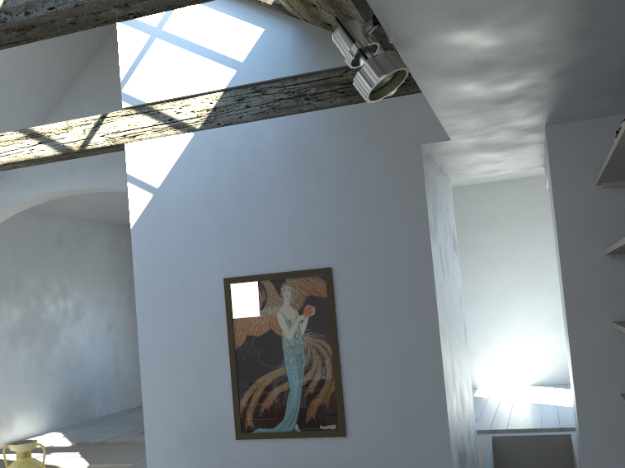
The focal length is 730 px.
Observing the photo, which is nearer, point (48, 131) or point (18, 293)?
point (48, 131)

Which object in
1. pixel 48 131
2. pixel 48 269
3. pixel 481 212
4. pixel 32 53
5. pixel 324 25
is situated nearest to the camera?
pixel 324 25

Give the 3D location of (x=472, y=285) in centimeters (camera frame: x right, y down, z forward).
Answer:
(231, 75, 1060)

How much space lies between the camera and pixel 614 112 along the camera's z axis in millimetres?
4069

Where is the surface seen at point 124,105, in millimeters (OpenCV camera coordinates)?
(-1313, -898, 5106)

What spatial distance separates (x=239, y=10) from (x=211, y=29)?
23 centimetres

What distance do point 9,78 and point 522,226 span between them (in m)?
7.12

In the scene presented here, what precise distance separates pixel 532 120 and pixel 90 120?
3012 mm

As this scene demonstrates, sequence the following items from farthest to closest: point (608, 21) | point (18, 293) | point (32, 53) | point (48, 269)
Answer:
point (48, 269) → point (18, 293) → point (32, 53) → point (608, 21)

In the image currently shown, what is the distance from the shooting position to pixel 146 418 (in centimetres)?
488

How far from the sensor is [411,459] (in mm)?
4335

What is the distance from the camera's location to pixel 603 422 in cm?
404

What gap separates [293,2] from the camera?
4376 millimetres

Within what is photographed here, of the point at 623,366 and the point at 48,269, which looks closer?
the point at 623,366

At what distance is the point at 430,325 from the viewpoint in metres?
4.36

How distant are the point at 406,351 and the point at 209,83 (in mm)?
2193

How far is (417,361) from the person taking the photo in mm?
4369

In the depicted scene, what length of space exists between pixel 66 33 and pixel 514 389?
8.41 metres

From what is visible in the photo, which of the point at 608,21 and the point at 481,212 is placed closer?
the point at 608,21

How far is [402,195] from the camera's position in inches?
176

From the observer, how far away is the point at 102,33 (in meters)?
6.60

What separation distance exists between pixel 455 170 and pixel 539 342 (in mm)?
5601

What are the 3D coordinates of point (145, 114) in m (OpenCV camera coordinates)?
(-1.15, -0.83, 5.07)
